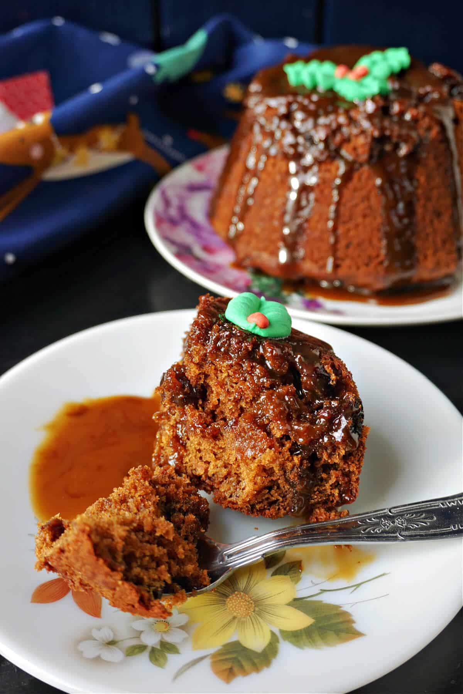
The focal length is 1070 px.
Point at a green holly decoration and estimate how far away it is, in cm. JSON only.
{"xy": [345, 84], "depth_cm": 47.4}
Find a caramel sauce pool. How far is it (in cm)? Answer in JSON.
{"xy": [90, 452], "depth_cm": 38.8}
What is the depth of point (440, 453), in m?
0.377
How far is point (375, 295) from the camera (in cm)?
49.0
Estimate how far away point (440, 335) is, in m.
0.479
